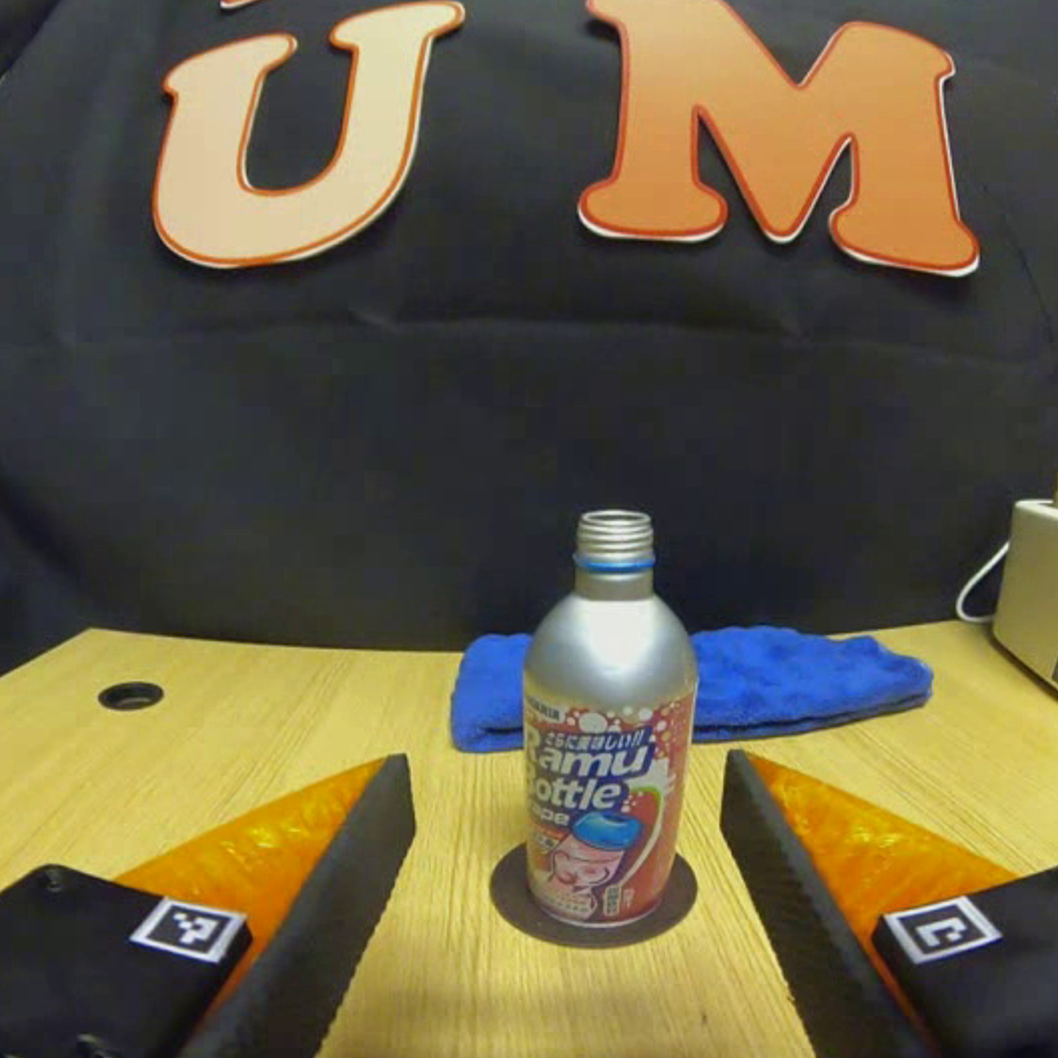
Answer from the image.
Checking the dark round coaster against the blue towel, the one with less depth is the dark round coaster.
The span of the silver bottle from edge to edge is 5.0cm.
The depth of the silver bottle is 17.8cm.
